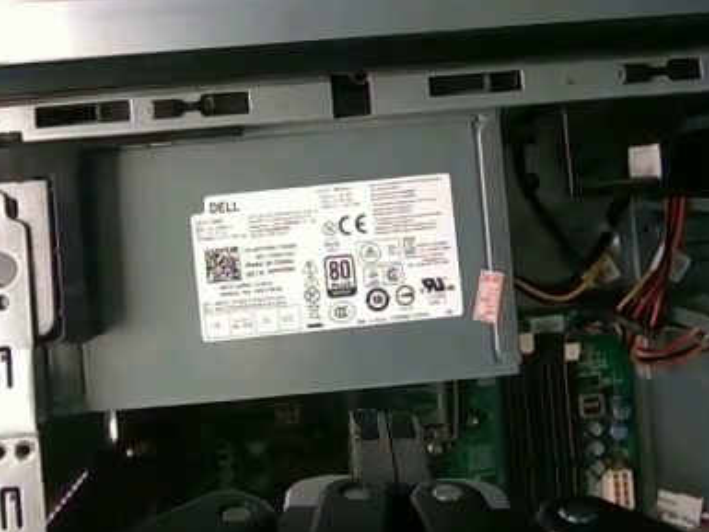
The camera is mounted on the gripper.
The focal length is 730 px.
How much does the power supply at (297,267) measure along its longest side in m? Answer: 0.121 metres
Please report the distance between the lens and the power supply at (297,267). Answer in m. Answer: 0.215 metres
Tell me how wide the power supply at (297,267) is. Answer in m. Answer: 0.076 metres
